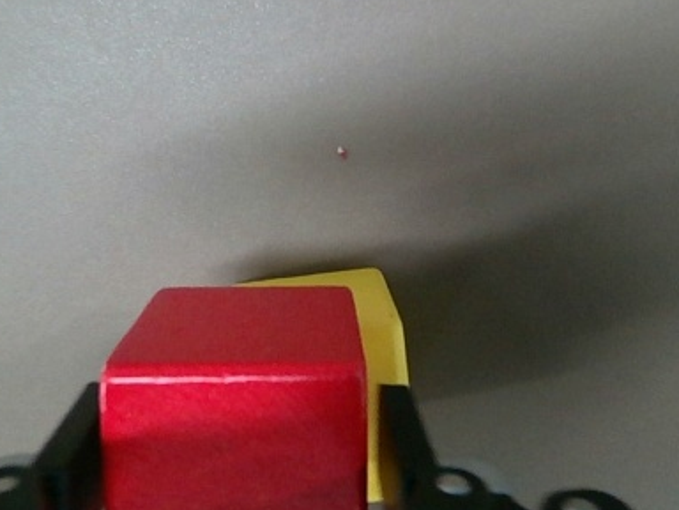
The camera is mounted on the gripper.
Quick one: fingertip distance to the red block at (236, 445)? 37 millimeters.
